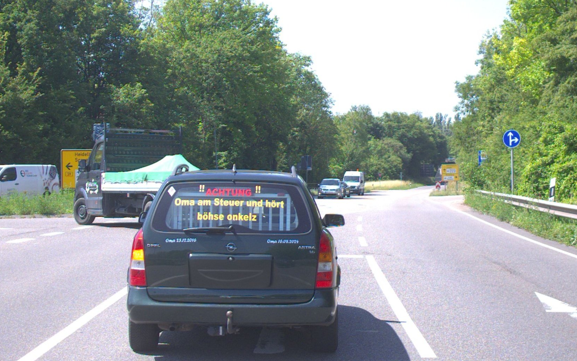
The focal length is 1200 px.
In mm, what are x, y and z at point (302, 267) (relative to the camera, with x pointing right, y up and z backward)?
(102, -629, -8743)

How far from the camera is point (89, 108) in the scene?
2695 inches

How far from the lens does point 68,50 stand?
69456 millimetres

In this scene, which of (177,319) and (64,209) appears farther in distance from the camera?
(64,209)

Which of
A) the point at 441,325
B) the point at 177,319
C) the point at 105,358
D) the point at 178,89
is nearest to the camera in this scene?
the point at 177,319

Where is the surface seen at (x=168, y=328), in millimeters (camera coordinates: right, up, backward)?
(-881, -1085, -8863)

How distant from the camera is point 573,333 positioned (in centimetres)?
1089

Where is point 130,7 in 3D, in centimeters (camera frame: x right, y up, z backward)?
(-978, 1063, -7429)

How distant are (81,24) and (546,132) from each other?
32.7 metres

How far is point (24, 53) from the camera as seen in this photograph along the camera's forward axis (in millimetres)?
65272

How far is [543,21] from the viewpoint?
4885 centimetres

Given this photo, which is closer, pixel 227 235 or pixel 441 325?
pixel 227 235

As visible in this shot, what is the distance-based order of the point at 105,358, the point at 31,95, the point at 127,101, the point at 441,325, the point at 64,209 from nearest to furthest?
the point at 105,358, the point at 441,325, the point at 64,209, the point at 31,95, the point at 127,101

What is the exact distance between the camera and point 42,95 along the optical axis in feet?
197

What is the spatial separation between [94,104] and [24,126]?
986 centimetres

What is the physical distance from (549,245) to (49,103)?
44.6 meters

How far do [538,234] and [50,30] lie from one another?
132ft

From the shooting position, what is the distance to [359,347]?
9992mm

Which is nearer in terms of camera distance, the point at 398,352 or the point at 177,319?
the point at 177,319

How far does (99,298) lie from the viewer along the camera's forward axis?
13.2 meters

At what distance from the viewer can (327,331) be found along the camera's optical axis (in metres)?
9.03

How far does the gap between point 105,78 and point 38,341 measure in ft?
199

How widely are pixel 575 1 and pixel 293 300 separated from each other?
46.2m
